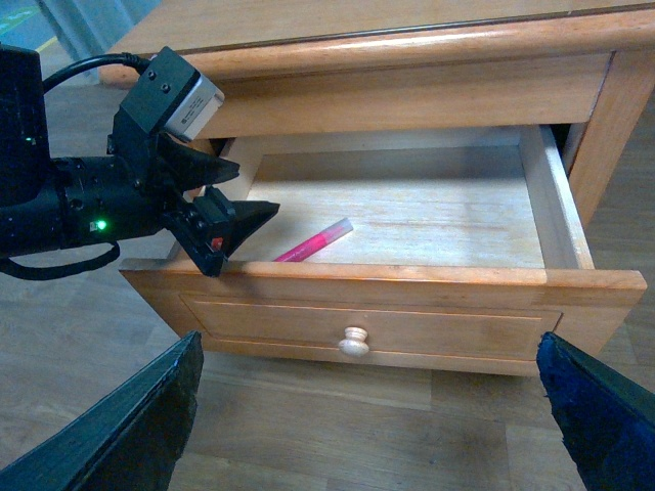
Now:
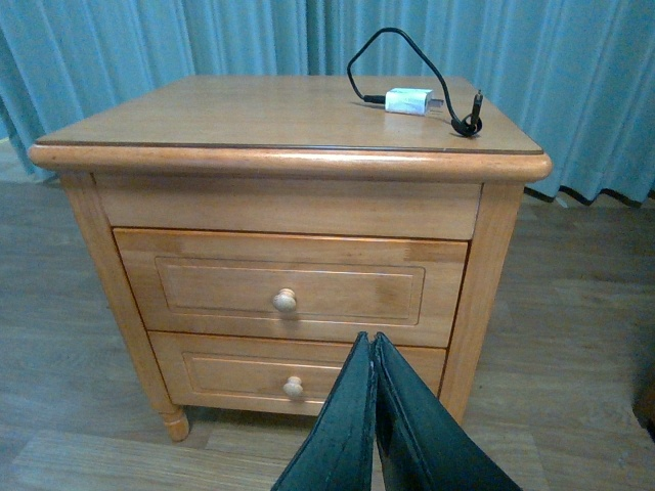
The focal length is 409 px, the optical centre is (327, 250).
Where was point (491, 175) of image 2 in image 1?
[631, 40]
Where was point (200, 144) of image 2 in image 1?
[271, 41]
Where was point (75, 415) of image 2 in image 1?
hidden
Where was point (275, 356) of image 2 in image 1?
hidden
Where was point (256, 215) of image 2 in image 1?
[338, 115]
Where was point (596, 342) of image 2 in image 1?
out of view
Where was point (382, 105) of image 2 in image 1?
out of view
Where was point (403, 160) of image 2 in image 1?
[514, 33]
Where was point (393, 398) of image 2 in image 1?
on the gripper
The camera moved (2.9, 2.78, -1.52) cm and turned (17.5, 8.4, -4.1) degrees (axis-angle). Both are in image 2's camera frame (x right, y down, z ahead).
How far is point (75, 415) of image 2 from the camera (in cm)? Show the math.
Match in image 1: hidden, so can't triangulate
Depth ≈ 70.7 cm
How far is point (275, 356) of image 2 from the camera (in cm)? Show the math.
Match in image 1: hidden, so can't triangulate
Depth ≈ 51.4 cm
